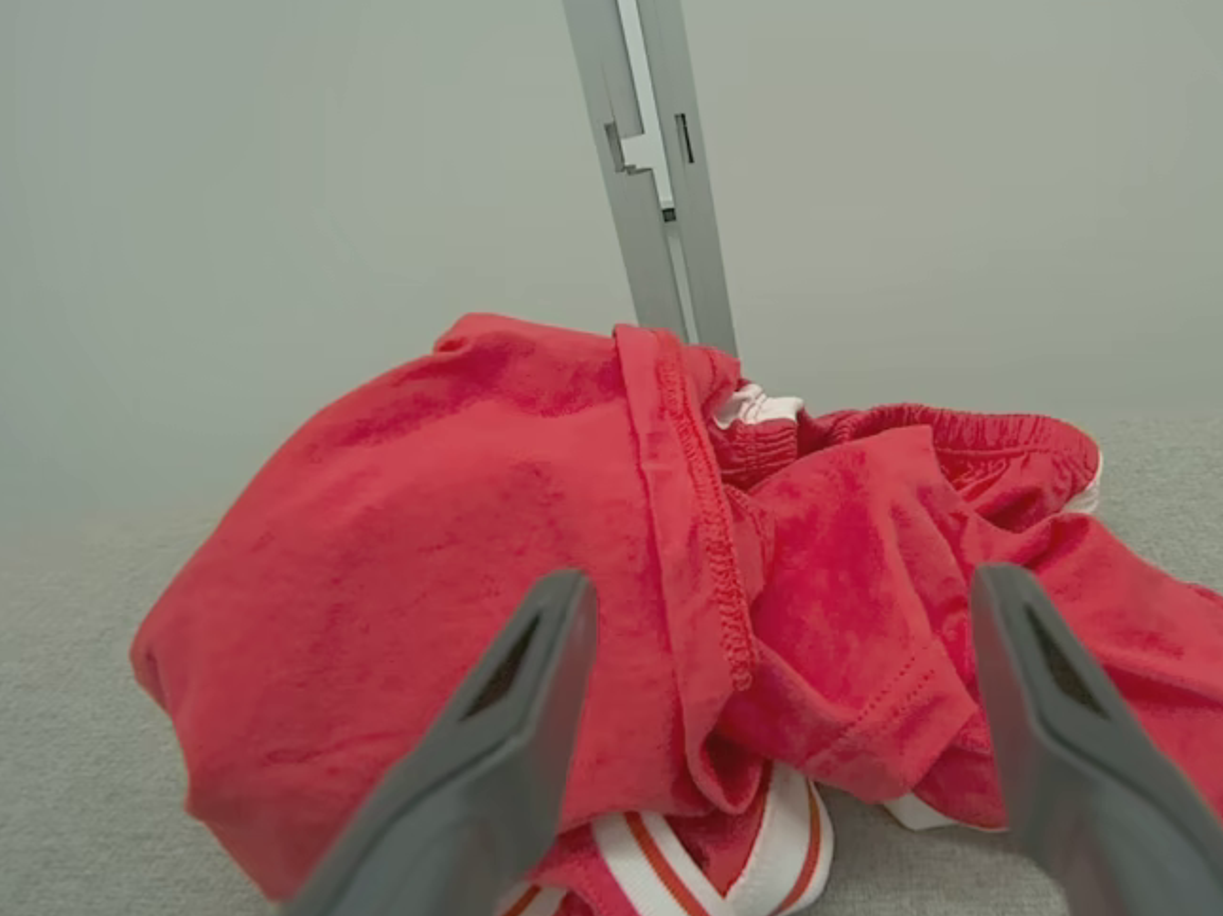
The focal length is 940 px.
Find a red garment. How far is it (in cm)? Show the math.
Location: (777, 540)
Edge pixels: (619, 327), (780, 915)
Apparent size = √((780 − 619)² + (915 − 327)²) = 610 px
Physical size ≈ 15.9 cm
Depth = focal length × physical size ÷ apparent size = 940 × 15.9 ÷ 610 = 24.5 cm
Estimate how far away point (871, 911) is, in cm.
22.4
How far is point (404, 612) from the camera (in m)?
0.208
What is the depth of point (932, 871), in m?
0.231
